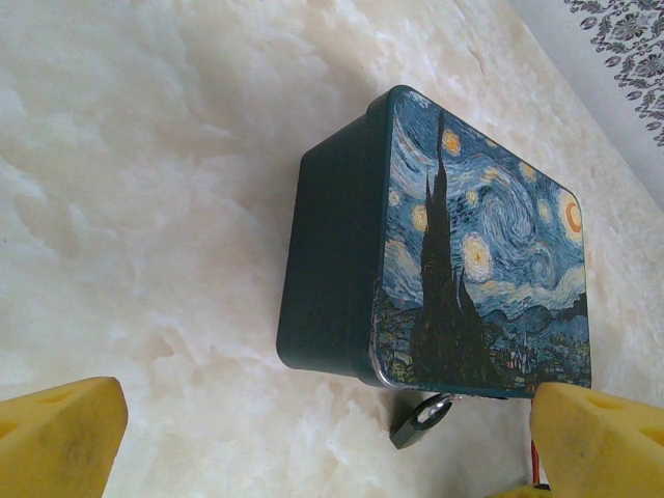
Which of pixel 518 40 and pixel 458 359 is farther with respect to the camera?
pixel 518 40

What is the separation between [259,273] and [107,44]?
12.5cm

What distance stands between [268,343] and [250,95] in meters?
0.132

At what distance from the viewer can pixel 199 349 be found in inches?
7.23

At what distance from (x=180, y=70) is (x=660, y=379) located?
0.621m

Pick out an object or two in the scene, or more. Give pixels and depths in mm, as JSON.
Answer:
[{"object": "padlock", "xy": [420, 421], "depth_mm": 217}, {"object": "worktop", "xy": [155, 208], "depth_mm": 182}, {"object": "blue tin", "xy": [477, 249], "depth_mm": 191}]

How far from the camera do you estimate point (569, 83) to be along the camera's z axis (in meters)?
0.489

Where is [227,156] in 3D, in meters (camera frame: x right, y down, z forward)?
(-0.049, -0.049, 0.207)

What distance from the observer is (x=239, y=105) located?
0.708ft

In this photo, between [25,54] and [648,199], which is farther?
[648,199]

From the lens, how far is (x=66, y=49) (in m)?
0.172

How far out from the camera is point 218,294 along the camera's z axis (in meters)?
0.193

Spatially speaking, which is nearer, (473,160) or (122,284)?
(122,284)

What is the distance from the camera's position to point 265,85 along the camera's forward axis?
0.227 m

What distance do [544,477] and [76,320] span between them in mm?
344

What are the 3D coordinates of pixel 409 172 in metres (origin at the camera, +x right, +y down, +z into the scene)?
(0.035, -0.033, 0.171)

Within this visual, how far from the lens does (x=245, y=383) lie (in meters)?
0.193

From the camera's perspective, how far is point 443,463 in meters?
0.260
